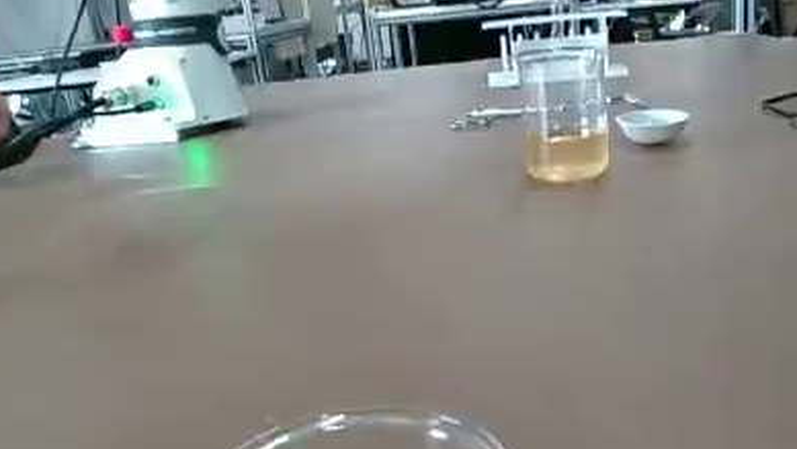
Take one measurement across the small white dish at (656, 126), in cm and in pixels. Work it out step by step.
Real size ~ 5.8 cm
Opposite edges: (621, 127), (685, 127)
Size in pixels = 685 - 621 = 64 px
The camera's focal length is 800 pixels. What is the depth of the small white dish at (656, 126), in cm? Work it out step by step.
Distance from the camera = focal length * real size / size in pixels = 800 * 5.8 / 64 = 72.5 cm
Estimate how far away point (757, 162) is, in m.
0.654
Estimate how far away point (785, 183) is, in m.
0.586
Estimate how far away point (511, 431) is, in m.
0.301
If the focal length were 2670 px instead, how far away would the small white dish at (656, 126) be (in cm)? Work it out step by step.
Distance from the camera = focal length * real size / size in pixels = 2670 * 5.8 / 64 = 242.0 cm
